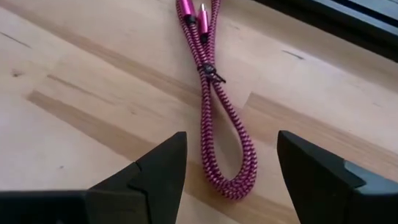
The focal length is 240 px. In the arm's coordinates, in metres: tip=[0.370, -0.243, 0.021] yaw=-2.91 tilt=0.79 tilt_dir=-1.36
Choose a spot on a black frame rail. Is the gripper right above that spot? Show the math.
Black frame rail: at (325, 0)
Going straight down, the gripper lands at: (232, 152)
Error right in the picture ~ 0.069 m
Error up in the picture ~ 0.106 m
Picture right, in the arm's axes = (cos(yaw), sin(yaw)) = (cos(-2.91), sin(-2.91)) = (-0.973, -0.230)
Picture up, in the arm's axes = (-sin(yaw), cos(yaw)) = (0.230, -0.973)
Move = error right * picture right + error up * picture up = 0.069 * (-0.973, -0.230) + 0.106 * (0.230, -0.973) = (-0.043, -0.119) m
Target = tip + move = (0.370, -0.243) + (-0.043, -0.119) = (0.327, -0.362) m
Distance to move = sqrt((-0.043)**2 + (-0.119)**2) = 0.127 m
Lined up (within 0.02 m)? 0.127 >= 0.02, so no
